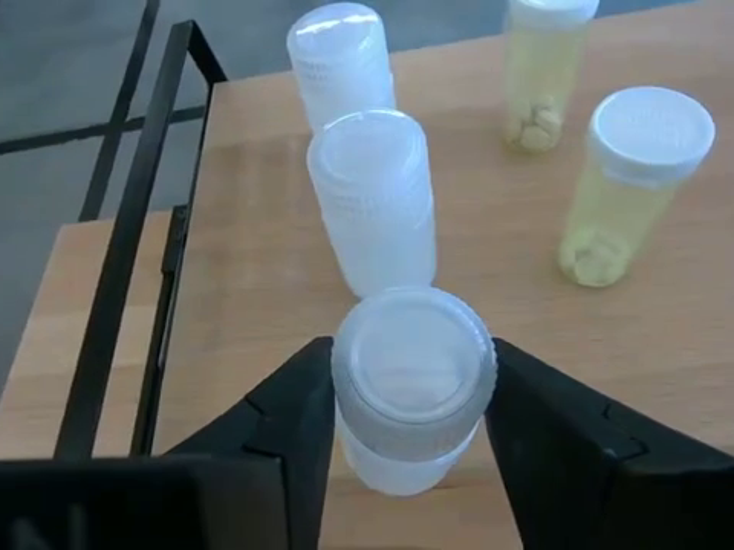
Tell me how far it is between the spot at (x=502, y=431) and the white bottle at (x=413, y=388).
1.7 cm
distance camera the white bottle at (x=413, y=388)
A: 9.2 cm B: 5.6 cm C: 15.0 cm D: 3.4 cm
A: 9.2 cm
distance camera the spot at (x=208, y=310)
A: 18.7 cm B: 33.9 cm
A: 18.7 cm
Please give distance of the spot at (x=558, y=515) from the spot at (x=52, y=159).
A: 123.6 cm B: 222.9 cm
B: 222.9 cm
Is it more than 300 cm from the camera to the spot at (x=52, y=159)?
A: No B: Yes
A: No
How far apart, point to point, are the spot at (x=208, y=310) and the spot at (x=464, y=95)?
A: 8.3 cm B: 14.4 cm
B: 14.4 cm
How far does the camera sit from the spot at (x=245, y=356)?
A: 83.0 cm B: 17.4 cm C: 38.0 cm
B: 17.4 cm
